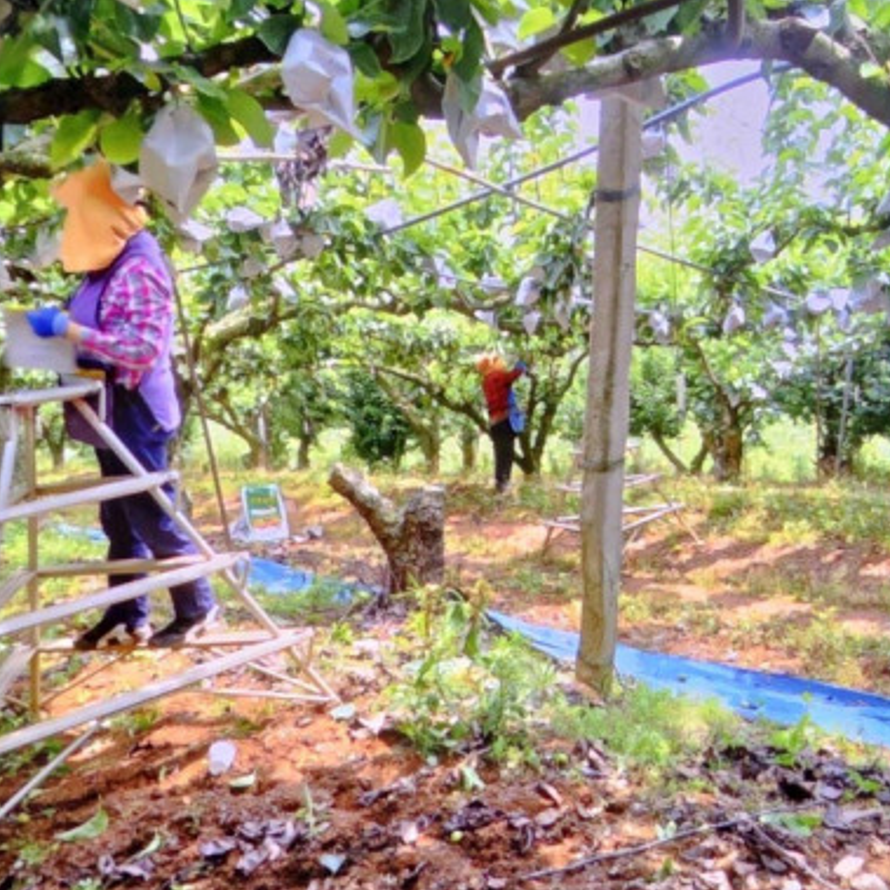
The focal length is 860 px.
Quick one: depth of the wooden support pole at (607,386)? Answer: 2.94 meters
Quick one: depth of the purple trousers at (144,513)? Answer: 2.51 meters
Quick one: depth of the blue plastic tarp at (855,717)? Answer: 2.79 meters
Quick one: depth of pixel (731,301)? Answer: 4.10 meters
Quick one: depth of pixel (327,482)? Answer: 3.60 meters
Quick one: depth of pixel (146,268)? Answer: 2.34 meters
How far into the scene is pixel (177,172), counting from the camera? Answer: 1.57 meters
